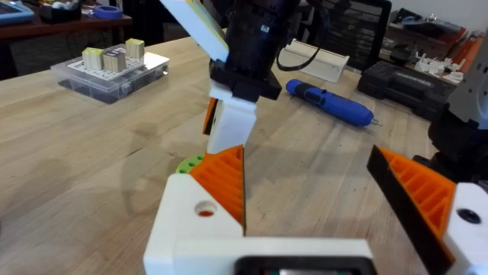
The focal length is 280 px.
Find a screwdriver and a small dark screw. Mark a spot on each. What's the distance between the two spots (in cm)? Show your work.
Screwdriver: pixel (336, 105), depth: about 59.8 cm
Small dark screw: pixel (467, 214), depth: about 11.0 cm
Offset in the image plane: about 15.5 cm
Depth offset = 59.8 - 11.0 = 48.8 cm
Distance = sqrt(offset in the image plane^2 + depth offset^2) = sqrt(15.5^2 + 48.8^2) = 51.2 cm
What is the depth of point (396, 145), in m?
0.56
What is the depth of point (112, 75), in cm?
51.0
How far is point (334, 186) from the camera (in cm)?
42.7
